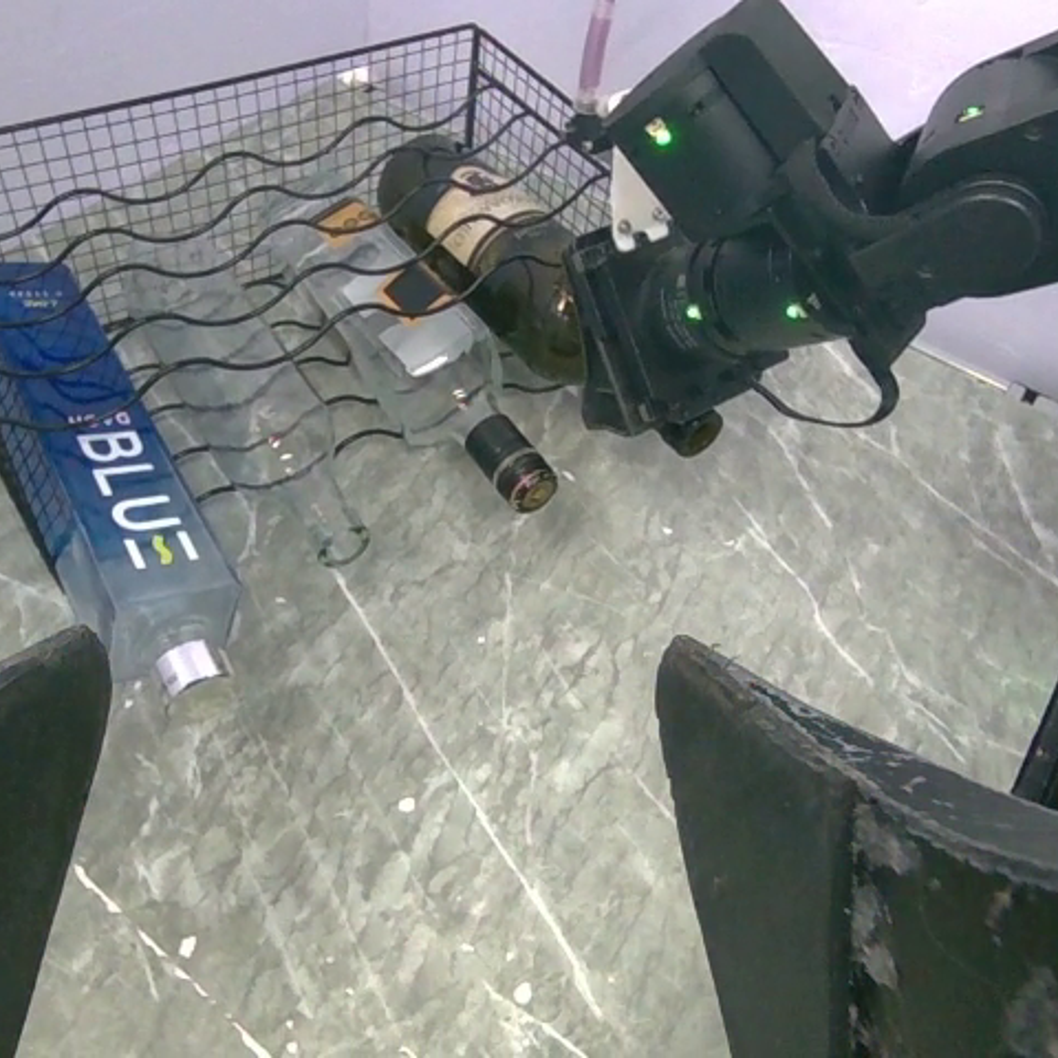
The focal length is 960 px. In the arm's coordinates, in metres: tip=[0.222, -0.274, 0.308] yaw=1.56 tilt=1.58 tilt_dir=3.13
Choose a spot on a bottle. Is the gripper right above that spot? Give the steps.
Bottle: at (144, 571)
Spot straight below the gripper: (358, 1054)
Gap right in the image ~ -0.103 m
Gap up in the image ~ 0.170 m
Image right, in the arm's axes = (cos(yaw), sin(yaw)) = (cos(1.56), sin(1.56)) = (0.011, 1.000)
Image up, in the arm's axes = (-sin(yaw), cos(yaw)) = (-1.000, 0.011)
Move = gap right * image right + gap up * image up = -0.103 * (0.011, 1.000) + 0.170 * (-1.000, 0.011) = (-0.171, -0.101) m
Target = tip + move = (0.222, -0.274) + (-0.171, -0.101) = (0.051, -0.375) m
Distance to move = sqrt((-0.171)**2 + (-0.101)**2) = 0.199 m
Lined up (within 0.02 m)? 0.199 >= 0.02, so no
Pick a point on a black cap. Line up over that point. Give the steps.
Black cap: at (514, 468)
Spot straight below the gripper: (358, 1054)
Gap right in the image ~ 0.067 m
Gap up in the image ~ 0.259 m
Image right, in the arm's axes = (cos(yaw), sin(yaw)) = (cos(1.56), sin(1.56)) = (0.011, 1.000)
Image up, in the arm's axes = (-sin(yaw), cos(yaw)) = (-1.000, 0.011)
Move = gap right * image right + gap up * image up = 0.067 * (0.011, 1.000) + 0.259 * (-1.000, 0.011) = (-0.258, 0.070) m
Target = tip + move = (0.222, -0.274) + (-0.258, 0.070) = (-0.036, -0.204) m
Distance to move = sqrt((-0.258)**2 + 0.070**2) = 0.267 m
Lined up to begin with (within 0.02 m)? 0.267 >= 0.02, so no
